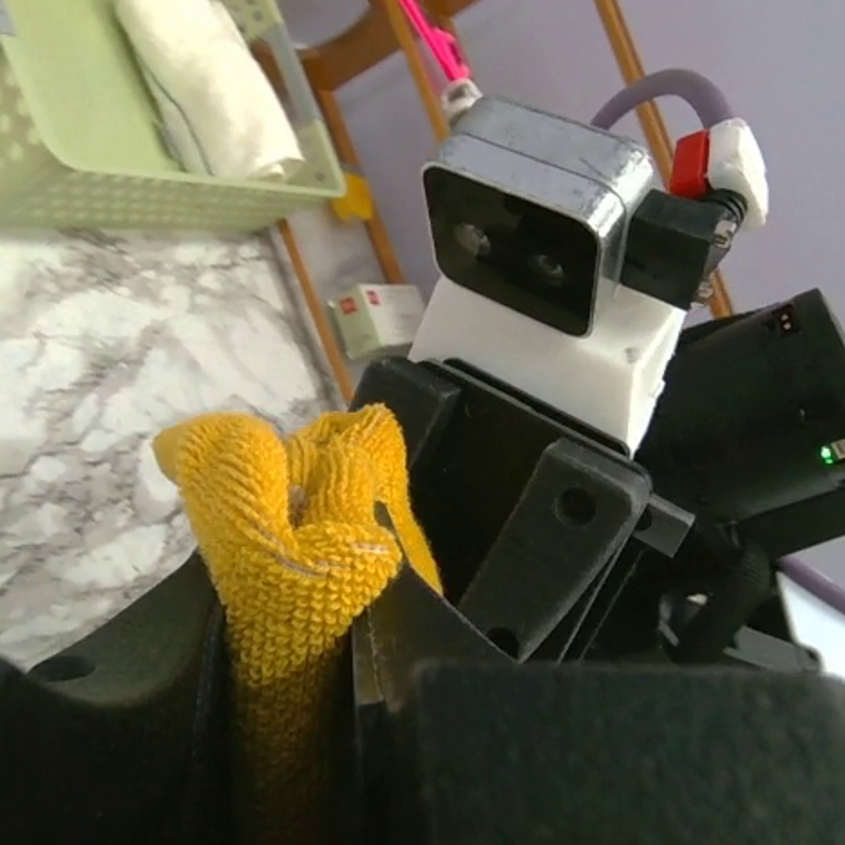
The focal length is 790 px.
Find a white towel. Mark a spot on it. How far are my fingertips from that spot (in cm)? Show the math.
Where the fingertips would meet: at (303, 518), depth: about 14.9 cm
White towel: at (230, 134), depth: about 54.3 cm
Ahead = object depth - fingertip depth = 54.3 - 14.9 = 39.4 cm
Right of the fingertips: about -7.0 cm
Down from the fingertips: about -21.7 cm
Straight-line distance = sqrt(ahead^2 + right^2 + down^2) = sqrt(39.4^2 + (-7.0)^2 + (-21.7)^2) = 45.5 cm
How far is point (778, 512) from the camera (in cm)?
23.5
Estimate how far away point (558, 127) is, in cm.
15.8
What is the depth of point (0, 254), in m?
0.417
